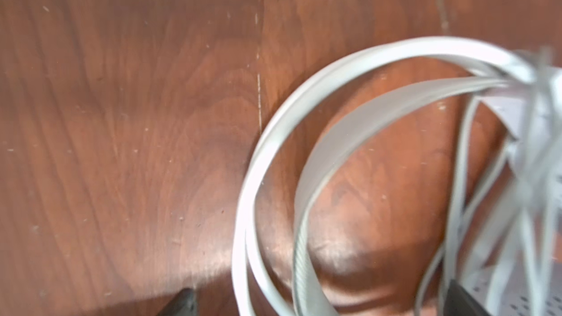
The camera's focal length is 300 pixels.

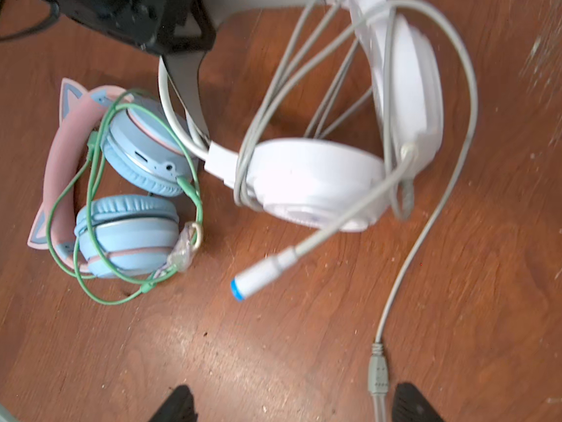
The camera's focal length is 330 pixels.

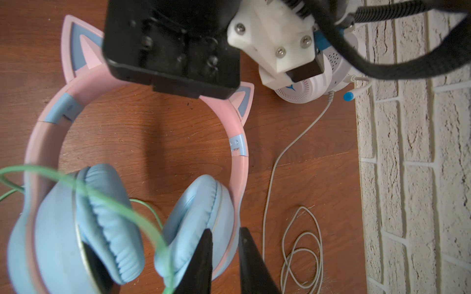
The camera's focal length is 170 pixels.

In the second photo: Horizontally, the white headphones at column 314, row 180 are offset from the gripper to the right.
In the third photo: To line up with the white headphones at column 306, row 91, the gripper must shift right.
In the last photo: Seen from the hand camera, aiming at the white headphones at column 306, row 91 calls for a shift up.
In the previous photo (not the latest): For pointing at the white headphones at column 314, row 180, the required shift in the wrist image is up.
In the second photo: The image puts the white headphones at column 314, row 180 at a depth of 7 in.
